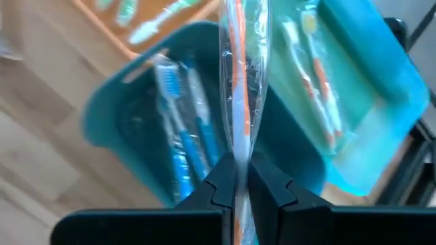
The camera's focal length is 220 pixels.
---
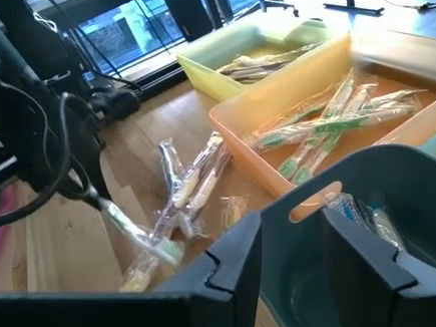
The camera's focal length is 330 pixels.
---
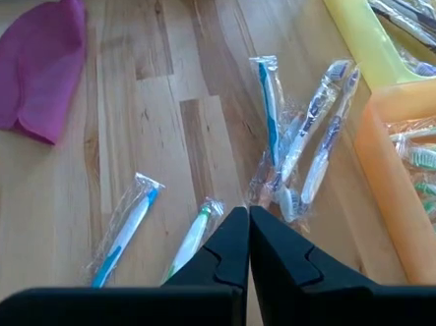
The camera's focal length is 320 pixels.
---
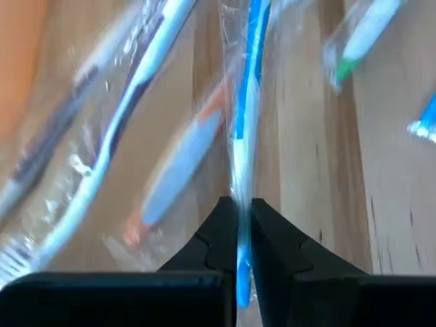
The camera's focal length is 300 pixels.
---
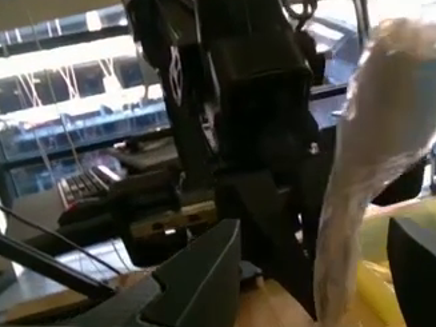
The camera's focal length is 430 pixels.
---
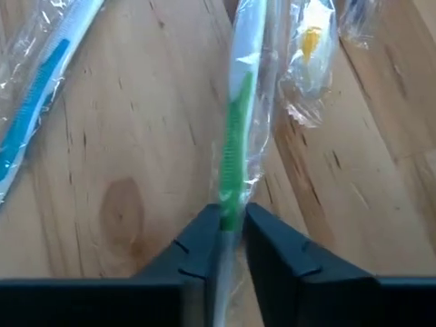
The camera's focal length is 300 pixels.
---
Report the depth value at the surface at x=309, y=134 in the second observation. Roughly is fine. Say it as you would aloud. Thirteen inches
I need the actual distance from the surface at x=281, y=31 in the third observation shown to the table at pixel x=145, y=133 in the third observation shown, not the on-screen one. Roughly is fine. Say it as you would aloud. Eight inches
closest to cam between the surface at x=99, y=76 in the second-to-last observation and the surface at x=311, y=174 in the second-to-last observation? The surface at x=311, y=174 in the second-to-last observation
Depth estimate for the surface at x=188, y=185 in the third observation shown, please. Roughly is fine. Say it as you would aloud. Twelve inches
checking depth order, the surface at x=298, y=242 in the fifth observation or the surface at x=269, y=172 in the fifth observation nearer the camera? The surface at x=298, y=242 in the fifth observation
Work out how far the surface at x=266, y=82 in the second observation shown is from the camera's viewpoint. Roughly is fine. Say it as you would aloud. Fifteen inches
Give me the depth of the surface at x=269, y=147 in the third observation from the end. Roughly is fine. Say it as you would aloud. Six inches
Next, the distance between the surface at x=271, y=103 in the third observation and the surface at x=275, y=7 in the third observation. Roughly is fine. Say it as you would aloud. Six inches
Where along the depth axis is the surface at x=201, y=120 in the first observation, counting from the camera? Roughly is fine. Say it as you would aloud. Nine inches
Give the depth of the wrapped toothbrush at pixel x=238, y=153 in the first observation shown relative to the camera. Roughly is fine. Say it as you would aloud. Four inches
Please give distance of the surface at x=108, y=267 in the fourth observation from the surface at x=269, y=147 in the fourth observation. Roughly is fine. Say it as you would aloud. Four inches
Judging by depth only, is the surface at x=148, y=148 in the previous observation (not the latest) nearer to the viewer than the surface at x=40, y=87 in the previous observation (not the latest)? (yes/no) Yes
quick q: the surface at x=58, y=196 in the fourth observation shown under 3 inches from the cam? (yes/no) No
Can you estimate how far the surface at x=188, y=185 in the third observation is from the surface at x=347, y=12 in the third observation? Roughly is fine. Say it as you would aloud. Eleven inches
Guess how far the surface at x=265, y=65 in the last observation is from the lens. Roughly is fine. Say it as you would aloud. Four inches
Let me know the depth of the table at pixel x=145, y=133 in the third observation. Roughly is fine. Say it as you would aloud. Thirteen inches
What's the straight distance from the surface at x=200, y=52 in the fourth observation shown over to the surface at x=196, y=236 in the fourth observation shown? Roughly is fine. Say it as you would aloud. Four inches
